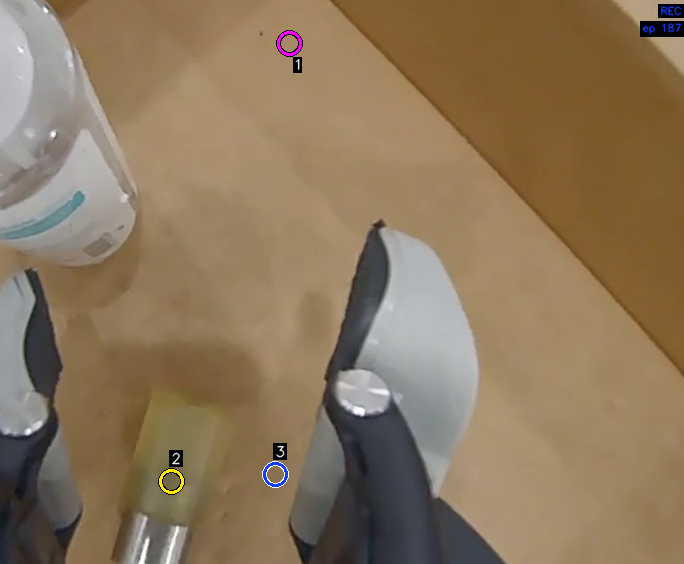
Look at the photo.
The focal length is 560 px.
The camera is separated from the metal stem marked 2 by 150 mm.
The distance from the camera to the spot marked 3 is 169 mm.
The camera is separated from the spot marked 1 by 178 mm.
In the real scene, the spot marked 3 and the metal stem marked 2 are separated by 33 mm, point to point.
